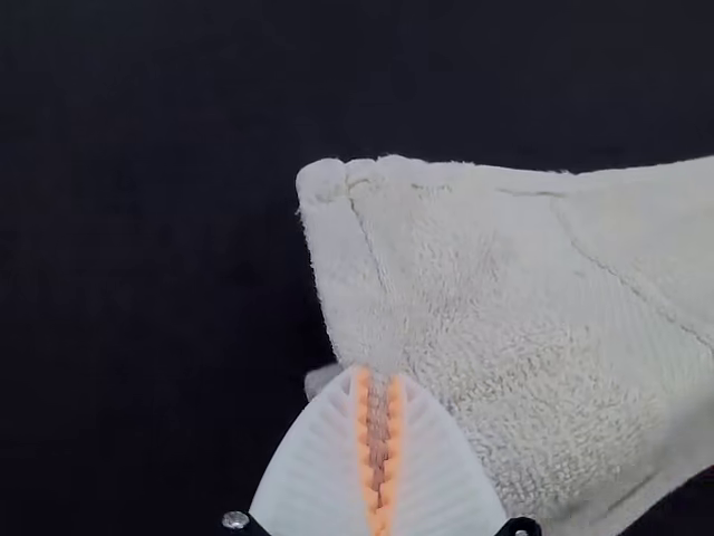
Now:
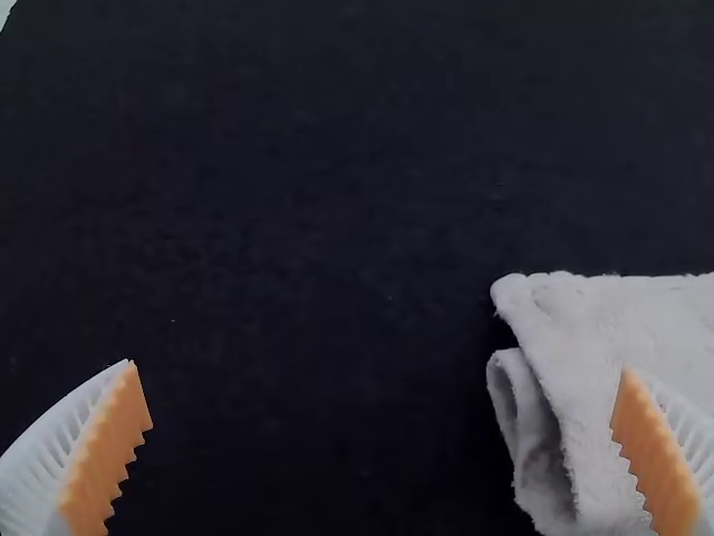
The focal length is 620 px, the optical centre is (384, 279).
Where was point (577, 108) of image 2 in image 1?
[398, 45]
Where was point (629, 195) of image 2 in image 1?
[469, 138]
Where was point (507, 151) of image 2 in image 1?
[310, 120]
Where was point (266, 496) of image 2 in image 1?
out of view
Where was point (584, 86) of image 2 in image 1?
[407, 16]
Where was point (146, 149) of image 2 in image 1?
out of view
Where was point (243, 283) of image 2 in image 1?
[51, 345]
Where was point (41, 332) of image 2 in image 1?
out of view
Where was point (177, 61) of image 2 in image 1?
out of view
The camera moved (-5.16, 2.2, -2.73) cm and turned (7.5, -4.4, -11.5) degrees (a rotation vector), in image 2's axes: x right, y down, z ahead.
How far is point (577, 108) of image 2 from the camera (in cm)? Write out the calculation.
Match in image 1: (398, 45)
Lens distortion: too large to triangulate
Estimated depth ≈ 26.8 cm
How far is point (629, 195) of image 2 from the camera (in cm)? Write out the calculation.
Match in image 1: (469, 138)
Lens distortion: too large to triangulate
Estimated depth ≈ 24.6 cm
